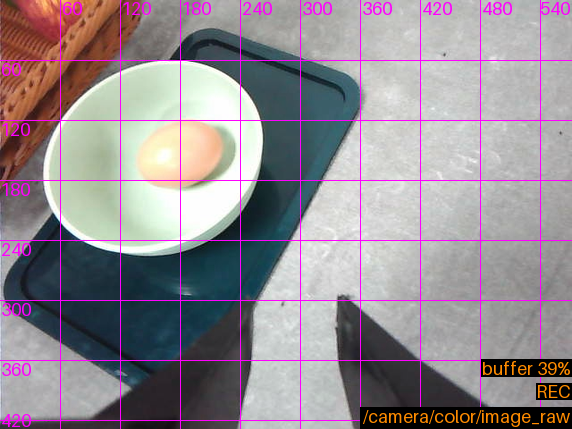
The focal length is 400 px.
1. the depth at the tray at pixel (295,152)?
Its depth is about 12.0 inches.
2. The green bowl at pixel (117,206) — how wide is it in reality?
I'd say 5.3 inches.
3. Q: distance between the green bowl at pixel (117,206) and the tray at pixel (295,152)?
I'd say 5.2 inches.
